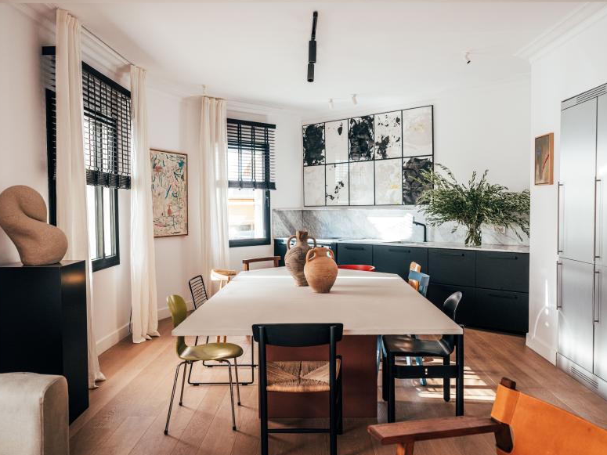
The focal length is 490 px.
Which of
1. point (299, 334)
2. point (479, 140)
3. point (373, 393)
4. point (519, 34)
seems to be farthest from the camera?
point (479, 140)

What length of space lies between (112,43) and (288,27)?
169 centimetres

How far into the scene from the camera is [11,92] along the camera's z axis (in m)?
3.33

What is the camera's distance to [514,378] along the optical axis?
3.85 meters

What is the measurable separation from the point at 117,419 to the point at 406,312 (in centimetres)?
200

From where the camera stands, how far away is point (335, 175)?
763cm

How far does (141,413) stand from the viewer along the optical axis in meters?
3.33

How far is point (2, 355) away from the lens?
9.78 feet

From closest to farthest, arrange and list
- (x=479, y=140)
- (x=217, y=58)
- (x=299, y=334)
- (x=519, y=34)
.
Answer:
1. (x=299, y=334)
2. (x=519, y=34)
3. (x=217, y=58)
4. (x=479, y=140)

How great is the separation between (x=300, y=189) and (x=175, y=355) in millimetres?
3944

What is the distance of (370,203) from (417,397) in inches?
161

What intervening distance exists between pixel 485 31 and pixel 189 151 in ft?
12.7

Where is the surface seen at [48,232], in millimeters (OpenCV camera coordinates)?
(-1587, 34, 3113)

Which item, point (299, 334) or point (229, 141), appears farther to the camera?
point (229, 141)

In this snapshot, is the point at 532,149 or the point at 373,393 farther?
the point at 532,149

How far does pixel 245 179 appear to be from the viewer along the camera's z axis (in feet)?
23.6

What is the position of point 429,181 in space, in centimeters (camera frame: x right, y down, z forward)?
(170, -62, 660)

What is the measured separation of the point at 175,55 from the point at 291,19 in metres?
1.57

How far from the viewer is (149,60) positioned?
513cm

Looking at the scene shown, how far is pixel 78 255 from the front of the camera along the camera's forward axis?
375 cm

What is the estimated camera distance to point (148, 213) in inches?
207

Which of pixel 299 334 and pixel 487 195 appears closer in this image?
pixel 299 334

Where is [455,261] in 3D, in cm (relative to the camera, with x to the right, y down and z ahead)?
(176, 40, 566)
